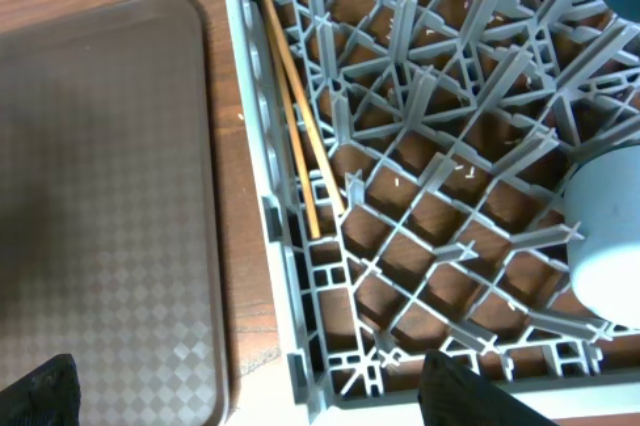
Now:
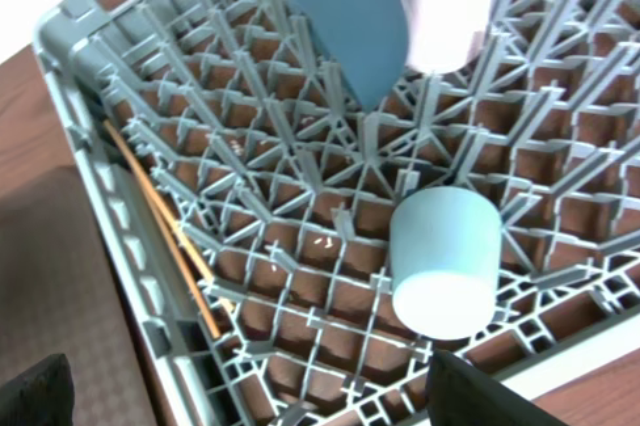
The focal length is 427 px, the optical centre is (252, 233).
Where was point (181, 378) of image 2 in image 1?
[286, 270]
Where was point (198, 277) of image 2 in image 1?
[312, 165]
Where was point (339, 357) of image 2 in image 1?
[440, 298]
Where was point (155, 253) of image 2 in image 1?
[276, 123]
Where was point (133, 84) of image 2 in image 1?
out of view
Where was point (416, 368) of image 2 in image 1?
[533, 338]
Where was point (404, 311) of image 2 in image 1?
[588, 279]
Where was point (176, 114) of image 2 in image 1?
out of view
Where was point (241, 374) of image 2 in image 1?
[331, 283]
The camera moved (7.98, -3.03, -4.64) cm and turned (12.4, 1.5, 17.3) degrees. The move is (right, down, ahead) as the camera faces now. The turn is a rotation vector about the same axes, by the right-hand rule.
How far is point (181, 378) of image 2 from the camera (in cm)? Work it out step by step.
In image 1: (286, 270)
Lens distortion: small
Without the rotation = (286, 270) rotated by (-12.4, -1.5, -17.3) degrees = (300, 354)
Parallax in x = 300 - 181 = 119 px
Pixels from centre = 300 - 252 = 48 px
Depth = (focal length * move right - pixels from centre * move ahead) / parallax = (427 * 7.98 - 48 * (-4.64)) / 119 = (3407.46 - (-222.72)) / 119 = 3630.18 / 119 = 30.5 cm
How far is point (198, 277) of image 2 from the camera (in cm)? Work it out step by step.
In image 1: (312, 165)
Lens distortion: small
Without the rotation = (312, 165) rotated by (-12.4, -1.5, -17.3) degrees = (291, 244)
Parallax in x = 291 - 198 = 93 px
Pixels from centre = 291 - 252 = 39 px
Depth = (focal length * move right - pixels from centre * move ahead) / parallax = (427 * 7.98 - 39 * (-4.64)) / 93 = (3407.46 - (-180.96)) / 93 = 3588.42 / 93 = 38.6 cm
